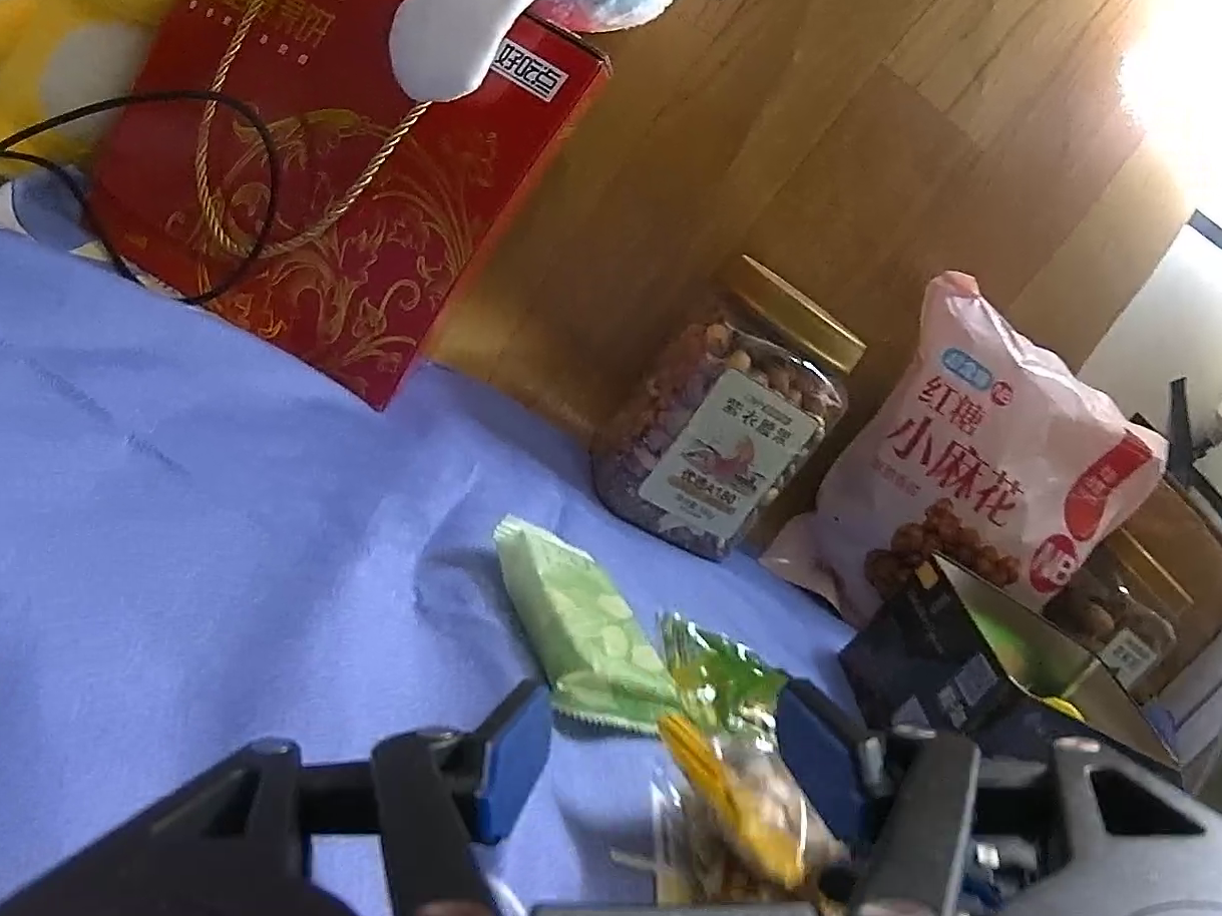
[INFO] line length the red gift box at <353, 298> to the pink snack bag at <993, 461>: 379 millimeters.
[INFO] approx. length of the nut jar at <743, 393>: 155 millimeters.
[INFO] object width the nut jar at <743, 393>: 100 millimeters.
